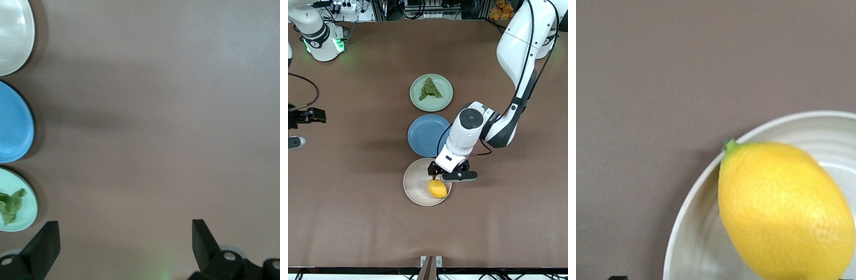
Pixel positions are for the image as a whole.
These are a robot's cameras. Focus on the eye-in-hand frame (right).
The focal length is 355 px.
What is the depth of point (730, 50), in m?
0.227
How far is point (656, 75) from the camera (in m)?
0.215
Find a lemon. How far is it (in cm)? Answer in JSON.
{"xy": [785, 216], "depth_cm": 15.3}
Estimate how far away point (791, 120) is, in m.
0.207
